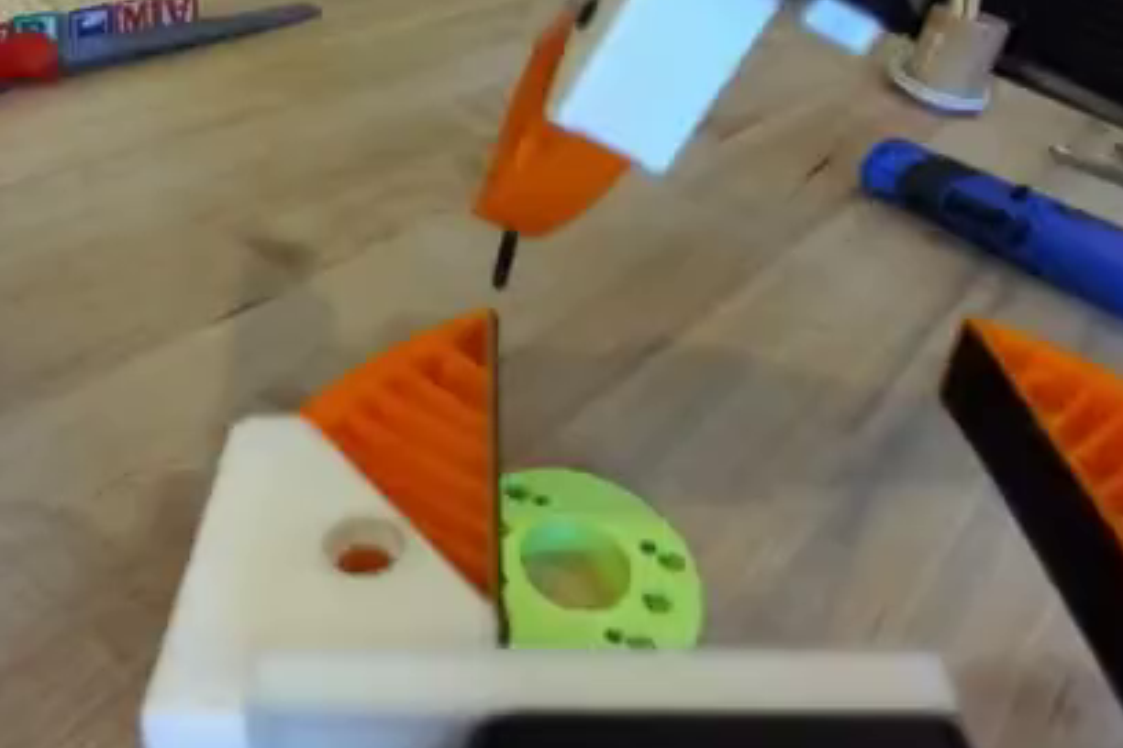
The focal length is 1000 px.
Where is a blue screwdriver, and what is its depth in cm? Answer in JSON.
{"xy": [1088, 257], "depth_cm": 57.0}
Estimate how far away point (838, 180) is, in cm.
65.7
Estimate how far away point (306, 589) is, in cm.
10.5
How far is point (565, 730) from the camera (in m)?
0.083
